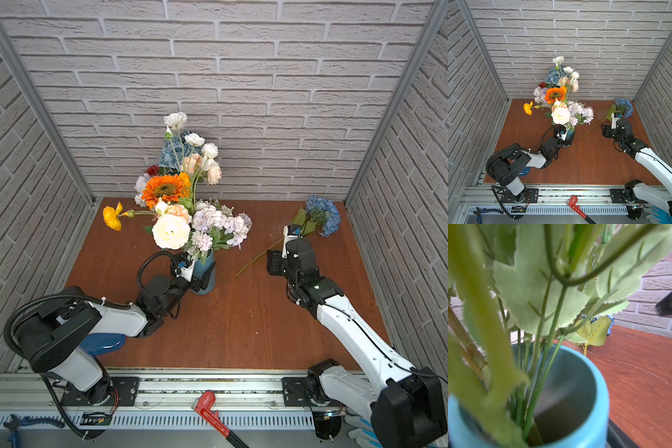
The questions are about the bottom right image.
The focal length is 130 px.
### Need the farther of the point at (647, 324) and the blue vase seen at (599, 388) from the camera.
point at (647, 324)

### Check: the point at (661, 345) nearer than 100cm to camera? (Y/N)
Y

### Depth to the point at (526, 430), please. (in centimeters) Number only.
6.7

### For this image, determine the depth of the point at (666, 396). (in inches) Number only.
13.0

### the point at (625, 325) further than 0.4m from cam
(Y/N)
Y

